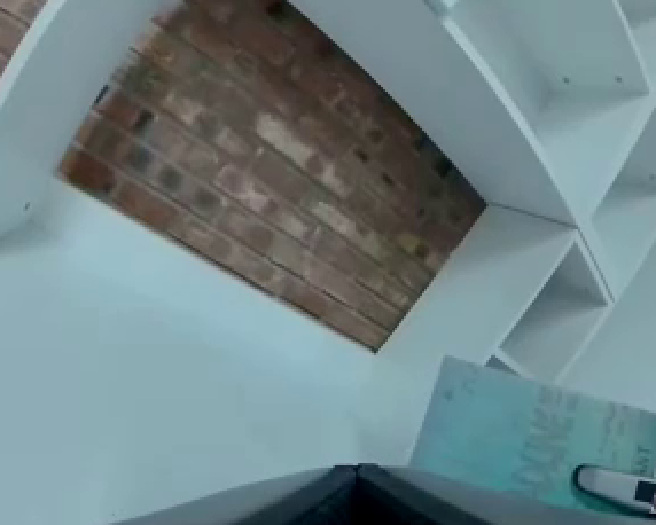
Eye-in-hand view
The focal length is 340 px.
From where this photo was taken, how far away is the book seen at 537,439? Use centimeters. 27.8 centimeters.
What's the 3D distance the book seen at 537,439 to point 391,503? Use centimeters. 29.4 centimeters.
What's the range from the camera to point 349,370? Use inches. 28.1 inches.
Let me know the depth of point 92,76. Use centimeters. 39.0 centimeters.
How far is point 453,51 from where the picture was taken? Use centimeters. 36.6 centimeters.
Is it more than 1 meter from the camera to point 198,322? Nope.
